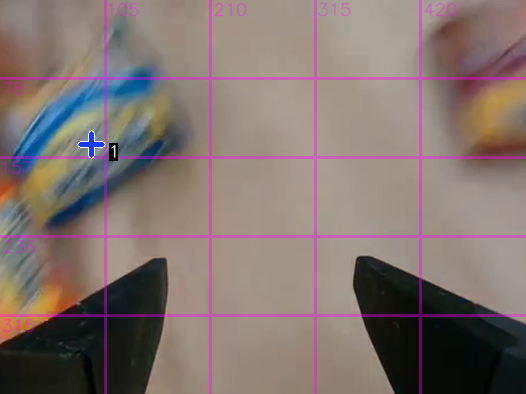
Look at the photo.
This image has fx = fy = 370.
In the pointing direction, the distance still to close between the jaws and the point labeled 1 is 15.8cm.
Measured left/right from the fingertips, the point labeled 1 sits 10.3cm left.
